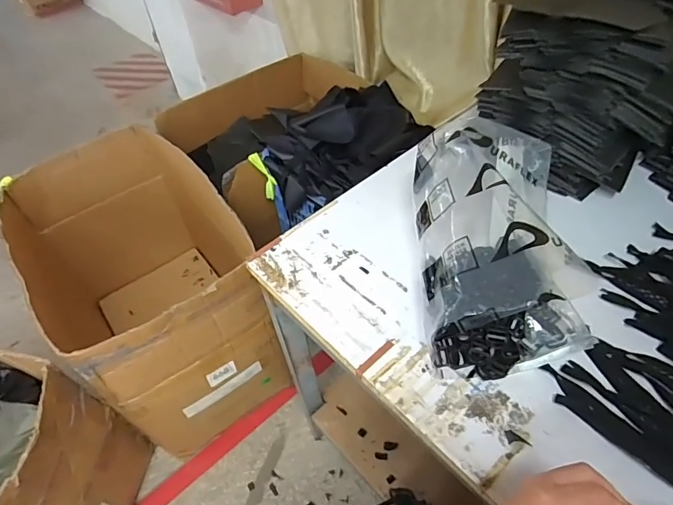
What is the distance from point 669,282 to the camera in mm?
598

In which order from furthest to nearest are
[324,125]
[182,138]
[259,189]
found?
[182,138] → [259,189] → [324,125]

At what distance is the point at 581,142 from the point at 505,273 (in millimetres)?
252

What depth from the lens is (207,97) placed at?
1.363 metres

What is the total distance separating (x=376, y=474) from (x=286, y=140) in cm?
81.3

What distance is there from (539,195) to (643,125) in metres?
0.176

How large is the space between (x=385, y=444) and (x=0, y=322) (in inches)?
55.23

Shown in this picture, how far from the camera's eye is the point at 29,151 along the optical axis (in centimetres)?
217.2

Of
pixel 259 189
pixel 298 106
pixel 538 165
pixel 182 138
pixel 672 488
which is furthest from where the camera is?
pixel 298 106

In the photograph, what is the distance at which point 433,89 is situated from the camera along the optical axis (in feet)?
3.924

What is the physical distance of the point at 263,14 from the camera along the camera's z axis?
6.047 feet

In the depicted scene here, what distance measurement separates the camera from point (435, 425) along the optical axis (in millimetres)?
522

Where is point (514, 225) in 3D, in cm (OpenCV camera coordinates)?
(19.9, -3.0, 49.3)

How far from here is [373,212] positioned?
2.440 ft

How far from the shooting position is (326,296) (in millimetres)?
657

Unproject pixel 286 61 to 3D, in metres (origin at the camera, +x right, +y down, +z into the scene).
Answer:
(-0.169, -0.642, 1.483)

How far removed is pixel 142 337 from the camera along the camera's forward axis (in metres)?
0.846

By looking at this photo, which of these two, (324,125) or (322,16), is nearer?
(324,125)

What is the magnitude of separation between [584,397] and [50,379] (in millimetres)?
905

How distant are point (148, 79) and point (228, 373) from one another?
6.728 ft

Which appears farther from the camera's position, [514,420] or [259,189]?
[259,189]

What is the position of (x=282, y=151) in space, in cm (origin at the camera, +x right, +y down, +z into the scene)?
(-12.9, -24.1, 105.0)

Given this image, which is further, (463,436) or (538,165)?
(538,165)
